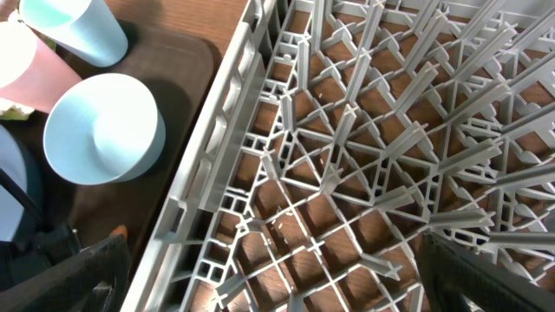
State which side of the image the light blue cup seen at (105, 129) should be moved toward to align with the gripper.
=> Right
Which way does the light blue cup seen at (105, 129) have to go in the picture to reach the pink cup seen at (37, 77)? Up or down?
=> Up
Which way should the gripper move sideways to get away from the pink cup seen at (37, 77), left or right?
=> Right
